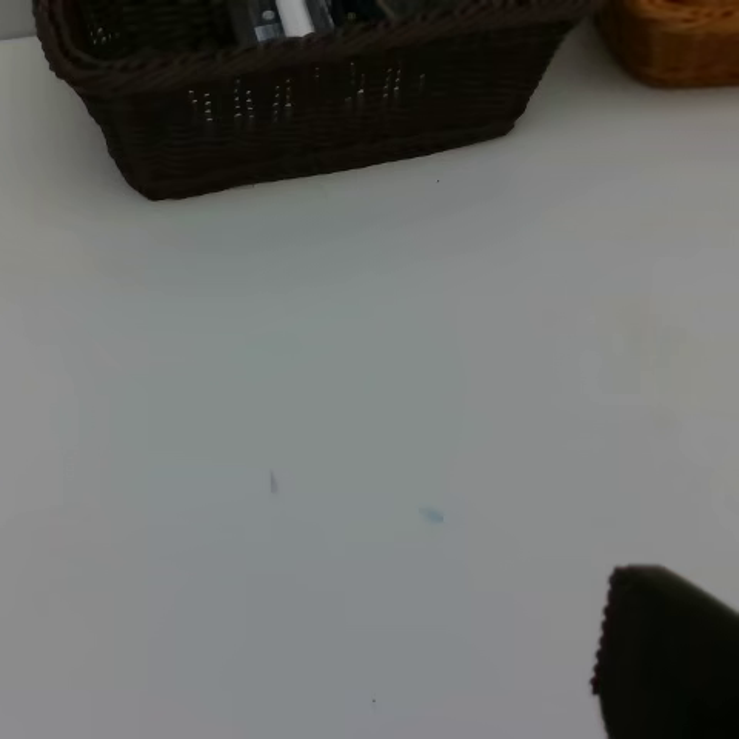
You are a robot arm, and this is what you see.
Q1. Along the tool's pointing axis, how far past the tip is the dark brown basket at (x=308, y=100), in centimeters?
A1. 41.0

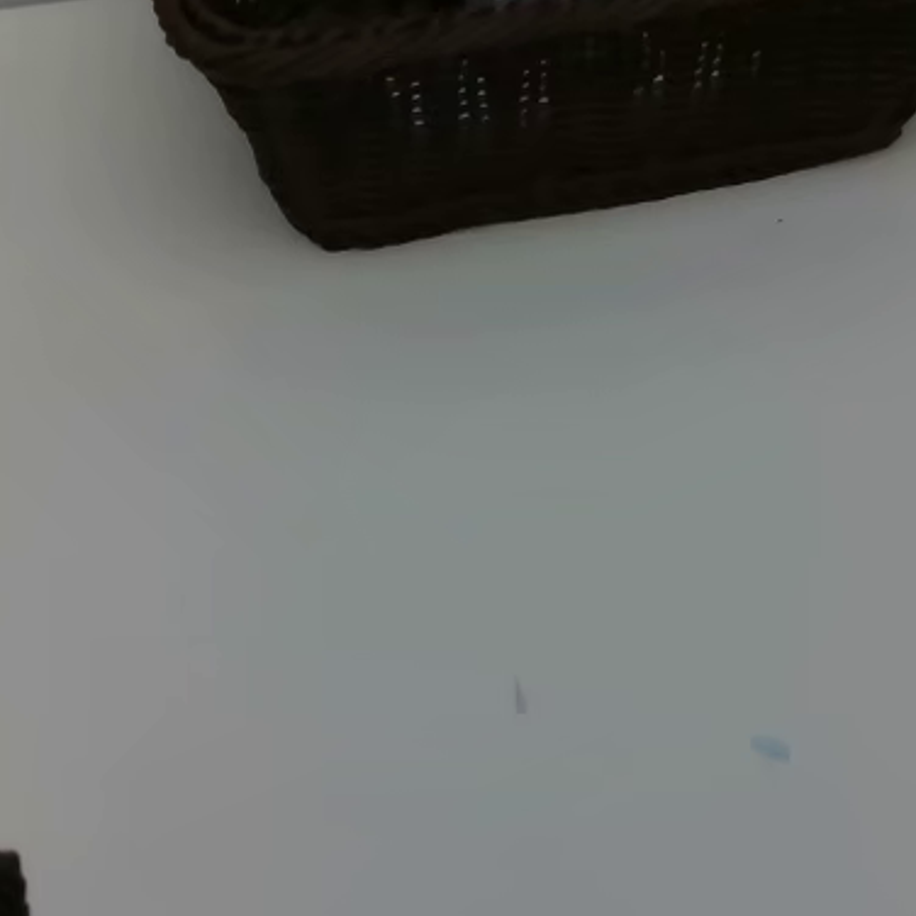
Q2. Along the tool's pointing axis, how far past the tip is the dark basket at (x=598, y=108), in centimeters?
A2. 41.6

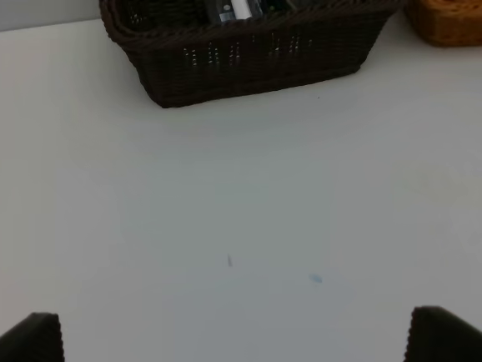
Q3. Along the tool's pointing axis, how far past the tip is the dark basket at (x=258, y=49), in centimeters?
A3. 40.8

